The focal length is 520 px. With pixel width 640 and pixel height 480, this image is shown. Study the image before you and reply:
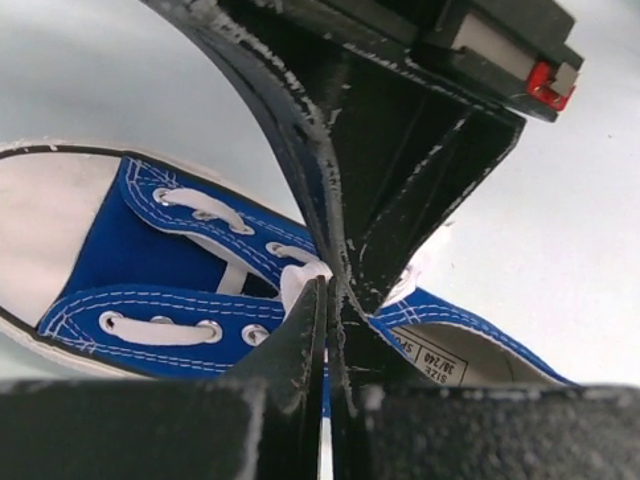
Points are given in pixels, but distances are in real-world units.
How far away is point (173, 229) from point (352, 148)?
0.272 feet

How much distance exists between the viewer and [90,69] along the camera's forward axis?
0.237 metres

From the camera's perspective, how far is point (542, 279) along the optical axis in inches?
11.21

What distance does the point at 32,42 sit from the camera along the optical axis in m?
0.232

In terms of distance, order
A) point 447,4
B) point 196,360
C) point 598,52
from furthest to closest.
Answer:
point 598,52 → point 196,360 → point 447,4

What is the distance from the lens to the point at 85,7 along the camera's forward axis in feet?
0.792

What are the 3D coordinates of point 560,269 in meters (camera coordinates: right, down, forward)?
(0.136, 0.016, 0.289)

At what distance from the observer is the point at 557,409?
3.3cm

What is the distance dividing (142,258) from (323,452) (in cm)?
12.2

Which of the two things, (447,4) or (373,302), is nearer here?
(447,4)

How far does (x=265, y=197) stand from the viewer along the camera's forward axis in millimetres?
246

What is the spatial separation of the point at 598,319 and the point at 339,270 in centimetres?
20.7

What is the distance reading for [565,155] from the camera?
1.002 ft

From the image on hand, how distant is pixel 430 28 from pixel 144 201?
12.5cm

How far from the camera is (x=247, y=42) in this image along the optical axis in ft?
0.292

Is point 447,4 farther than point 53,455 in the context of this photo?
Yes

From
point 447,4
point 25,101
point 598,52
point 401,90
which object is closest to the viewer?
point 447,4

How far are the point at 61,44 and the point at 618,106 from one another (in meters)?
0.323

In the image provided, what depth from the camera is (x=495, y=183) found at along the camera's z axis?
28.7 cm

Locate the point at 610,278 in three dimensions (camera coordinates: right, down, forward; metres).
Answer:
(0.171, 0.023, 0.298)

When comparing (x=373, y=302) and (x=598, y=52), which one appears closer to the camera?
(x=373, y=302)

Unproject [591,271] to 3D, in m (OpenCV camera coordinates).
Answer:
(0.158, 0.018, 0.295)
